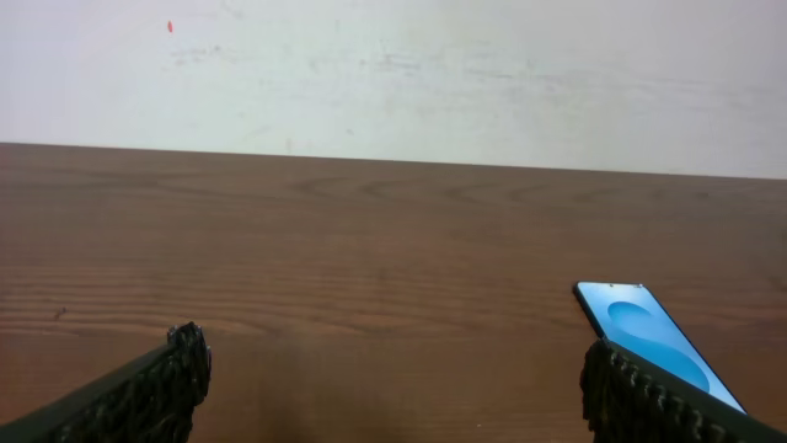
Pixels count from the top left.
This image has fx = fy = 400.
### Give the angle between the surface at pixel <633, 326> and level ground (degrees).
2

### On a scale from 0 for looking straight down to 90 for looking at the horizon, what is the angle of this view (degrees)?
58

